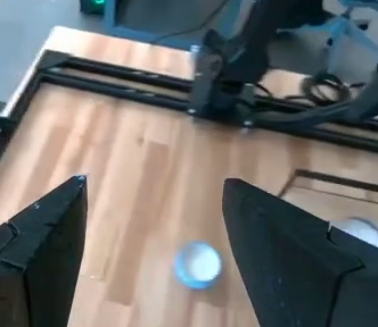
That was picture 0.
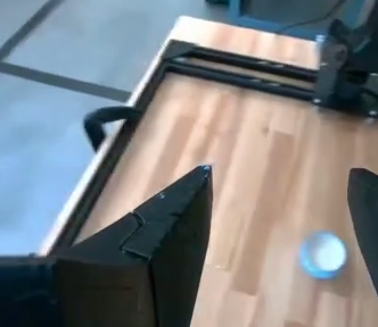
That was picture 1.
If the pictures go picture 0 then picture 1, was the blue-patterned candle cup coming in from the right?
no
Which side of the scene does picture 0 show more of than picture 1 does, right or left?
right
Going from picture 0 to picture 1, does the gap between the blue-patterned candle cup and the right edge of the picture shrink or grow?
shrink
